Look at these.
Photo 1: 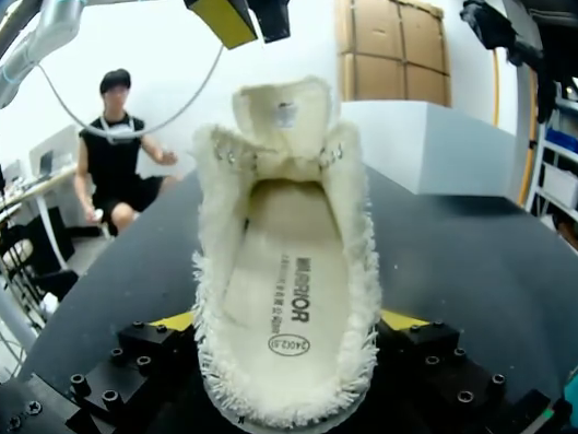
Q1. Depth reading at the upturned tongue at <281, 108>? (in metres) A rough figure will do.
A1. Around 0.16 m

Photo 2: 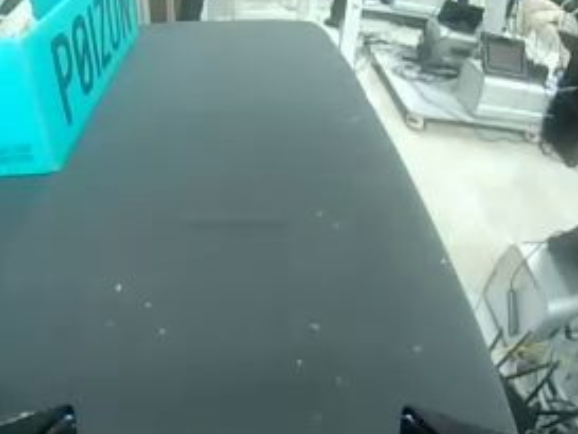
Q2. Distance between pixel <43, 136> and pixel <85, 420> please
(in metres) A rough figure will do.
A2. Around 0.27 m

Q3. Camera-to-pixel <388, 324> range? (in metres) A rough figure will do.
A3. Around 0.34 m

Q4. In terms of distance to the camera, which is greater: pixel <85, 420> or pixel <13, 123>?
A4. Pixel <13, 123>

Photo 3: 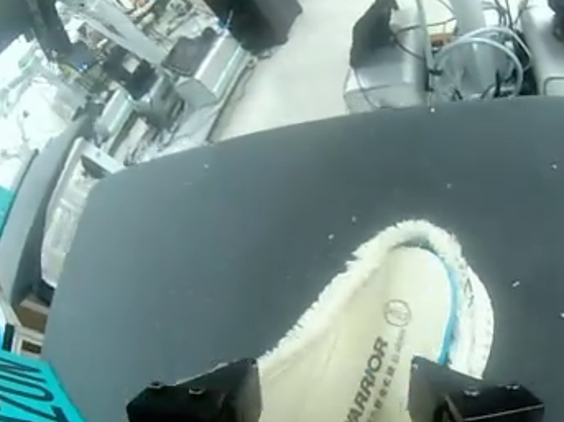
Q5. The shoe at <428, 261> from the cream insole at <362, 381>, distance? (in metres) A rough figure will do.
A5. Around 0.06 m

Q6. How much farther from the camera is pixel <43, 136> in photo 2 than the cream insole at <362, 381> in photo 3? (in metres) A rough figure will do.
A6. 0.26 m

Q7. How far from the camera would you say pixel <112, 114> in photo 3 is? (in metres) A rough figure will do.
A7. Around 2.42 m

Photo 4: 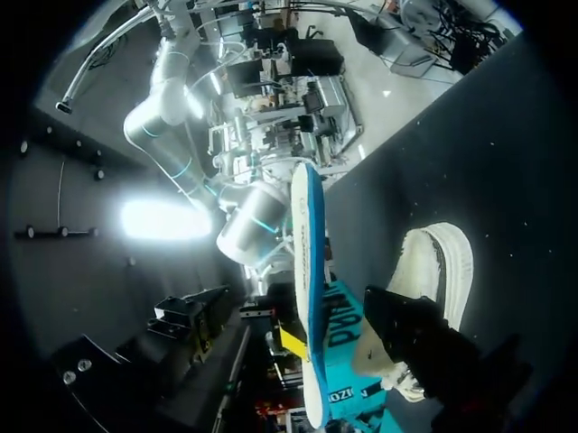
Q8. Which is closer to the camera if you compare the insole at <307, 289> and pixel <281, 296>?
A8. The insole at <307, 289>

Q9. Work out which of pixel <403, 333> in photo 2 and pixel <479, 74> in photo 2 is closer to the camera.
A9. Pixel <403, 333> in photo 2

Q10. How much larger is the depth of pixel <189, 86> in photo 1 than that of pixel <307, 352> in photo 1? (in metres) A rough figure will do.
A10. Around 1.15 m

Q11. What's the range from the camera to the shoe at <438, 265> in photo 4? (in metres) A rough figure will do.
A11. Around 0.13 m

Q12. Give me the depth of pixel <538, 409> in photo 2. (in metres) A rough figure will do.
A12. Around 0.86 m

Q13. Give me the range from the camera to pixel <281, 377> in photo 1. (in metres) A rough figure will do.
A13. Around 0.07 m

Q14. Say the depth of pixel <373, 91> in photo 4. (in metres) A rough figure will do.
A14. Around 1.07 m

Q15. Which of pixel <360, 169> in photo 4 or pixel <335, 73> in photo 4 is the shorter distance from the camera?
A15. Pixel <360, 169> in photo 4

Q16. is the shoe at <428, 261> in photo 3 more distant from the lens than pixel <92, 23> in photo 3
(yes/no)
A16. No

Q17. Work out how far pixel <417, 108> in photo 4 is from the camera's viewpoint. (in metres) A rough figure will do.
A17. Around 0.75 m

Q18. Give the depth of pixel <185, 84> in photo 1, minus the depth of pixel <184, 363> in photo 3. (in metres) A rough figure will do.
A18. 0.97 m

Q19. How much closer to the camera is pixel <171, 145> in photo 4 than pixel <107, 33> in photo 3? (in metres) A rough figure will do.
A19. 1.17 m

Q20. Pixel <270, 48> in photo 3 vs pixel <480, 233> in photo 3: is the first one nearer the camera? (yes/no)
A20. No

